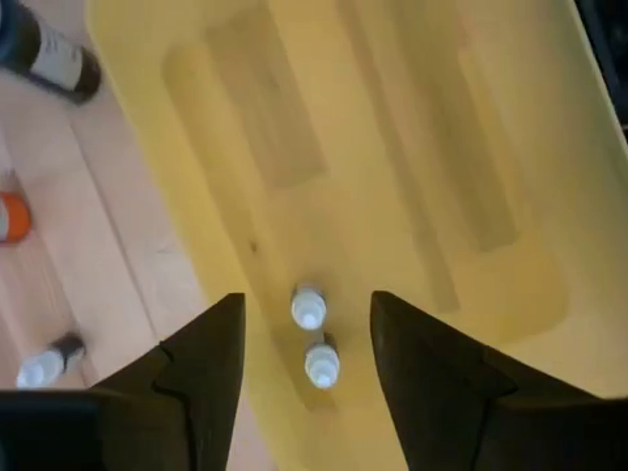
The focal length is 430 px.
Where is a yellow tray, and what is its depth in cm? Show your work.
Position in the image: (381, 141)
Edge pixels: (194, 264), (610, 107)
Apparent size = √((610 - 194)² + (264 - 107)²) = 445 px
Real size ≈ 24.8 cm
Depth = focal length × real size / apparent size = 430 × 24.8 / 445 = 24.0 cm
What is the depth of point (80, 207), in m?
0.25
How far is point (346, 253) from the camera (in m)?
0.24
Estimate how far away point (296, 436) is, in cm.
25.8
